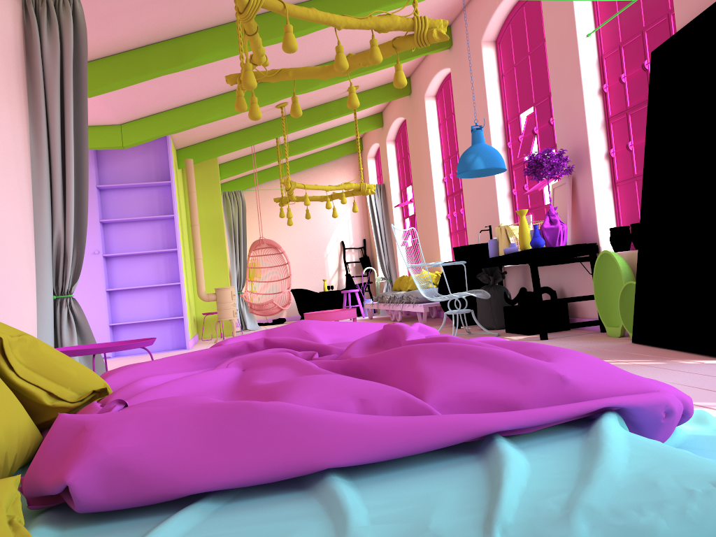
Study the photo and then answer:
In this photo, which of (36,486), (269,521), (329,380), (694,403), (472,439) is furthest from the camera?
(694,403)

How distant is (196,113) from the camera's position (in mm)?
7893

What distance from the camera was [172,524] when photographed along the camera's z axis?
1111 millimetres

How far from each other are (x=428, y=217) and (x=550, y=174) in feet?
15.3

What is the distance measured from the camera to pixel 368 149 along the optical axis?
46.0 feet

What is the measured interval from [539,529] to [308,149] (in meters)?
11.7

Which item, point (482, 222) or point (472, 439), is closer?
point (472, 439)

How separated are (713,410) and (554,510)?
5.65 feet

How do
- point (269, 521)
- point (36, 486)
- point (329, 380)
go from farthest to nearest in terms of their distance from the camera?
point (329, 380) > point (36, 486) > point (269, 521)

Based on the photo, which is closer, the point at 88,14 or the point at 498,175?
the point at 88,14

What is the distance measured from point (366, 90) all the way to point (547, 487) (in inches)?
391

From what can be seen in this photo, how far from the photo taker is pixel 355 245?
14.6 m

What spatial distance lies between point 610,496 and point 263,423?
675 mm

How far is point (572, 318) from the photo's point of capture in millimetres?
6189

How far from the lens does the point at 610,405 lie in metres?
1.52

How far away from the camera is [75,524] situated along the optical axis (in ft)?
3.94

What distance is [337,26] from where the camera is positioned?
13.7 feet

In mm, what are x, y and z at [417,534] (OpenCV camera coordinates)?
(100, 440, 1053)

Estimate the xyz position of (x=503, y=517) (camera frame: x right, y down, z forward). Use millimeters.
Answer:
(252, 418, 1073)

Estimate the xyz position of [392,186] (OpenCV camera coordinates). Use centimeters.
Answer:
(70, -181, 1253)

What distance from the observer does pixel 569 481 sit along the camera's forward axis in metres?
1.19

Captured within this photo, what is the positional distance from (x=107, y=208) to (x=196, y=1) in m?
4.11

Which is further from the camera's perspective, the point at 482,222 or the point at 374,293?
the point at 374,293
